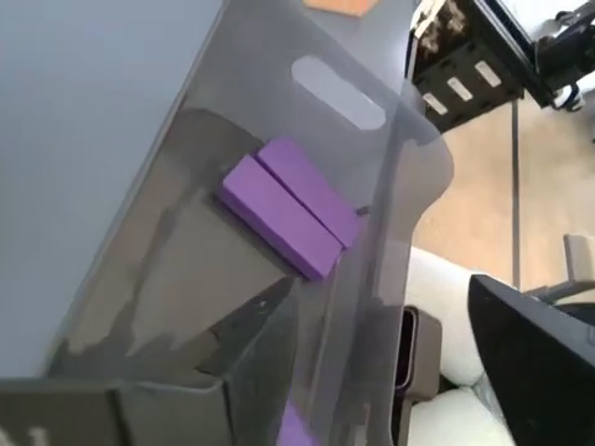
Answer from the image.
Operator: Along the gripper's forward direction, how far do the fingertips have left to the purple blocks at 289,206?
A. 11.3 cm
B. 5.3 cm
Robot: A.
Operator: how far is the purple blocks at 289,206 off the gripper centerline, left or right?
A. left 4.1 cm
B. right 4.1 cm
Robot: A.
